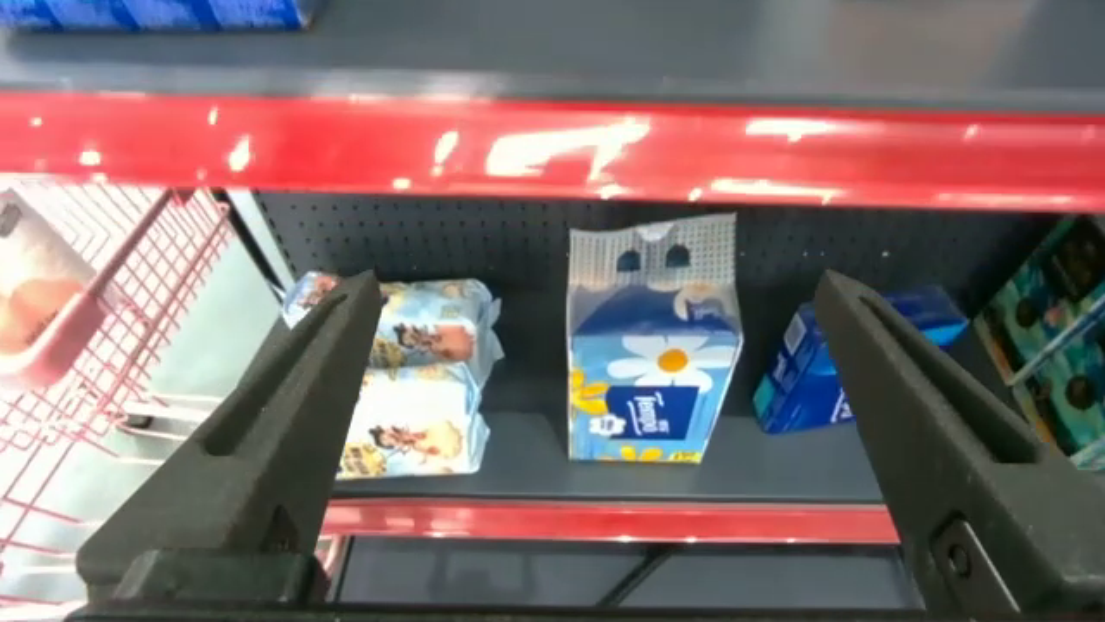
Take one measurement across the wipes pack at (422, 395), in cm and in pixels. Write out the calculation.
Physical size ≈ 19.2 cm
Opposite edges: (409, 473), (441, 282)
Size in the image = √((441 - 409)² + (473 - 282)²) = 194 px
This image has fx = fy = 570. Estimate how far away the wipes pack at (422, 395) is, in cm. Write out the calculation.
Distance from the camera = focal length × physical size / size in the image = 570 × 19.2 / 194 = 56.4 cm
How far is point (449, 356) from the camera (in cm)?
60.5
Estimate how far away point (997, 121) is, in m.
0.232
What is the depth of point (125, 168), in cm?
24.0
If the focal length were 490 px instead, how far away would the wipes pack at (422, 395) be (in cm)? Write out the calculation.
Distance from the camera = focal length × physical size / size in the image = 490 × 19.2 / 194 = 48.5 cm
